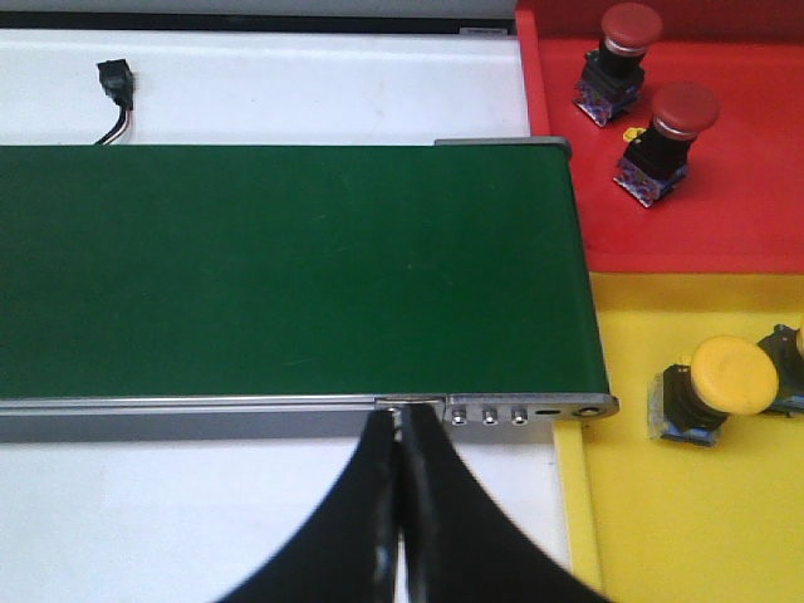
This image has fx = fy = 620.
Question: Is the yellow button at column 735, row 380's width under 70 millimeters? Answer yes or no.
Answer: Yes.

